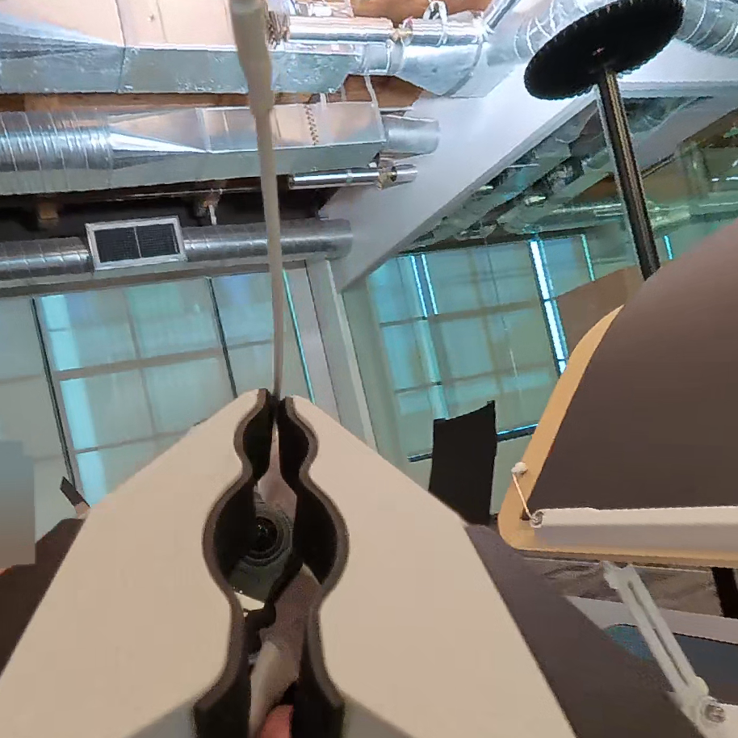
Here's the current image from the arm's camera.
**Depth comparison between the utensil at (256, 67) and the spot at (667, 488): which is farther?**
the spot at (667, 488)

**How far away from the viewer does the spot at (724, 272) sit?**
53.1 cm

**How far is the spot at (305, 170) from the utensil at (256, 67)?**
434.9 cm

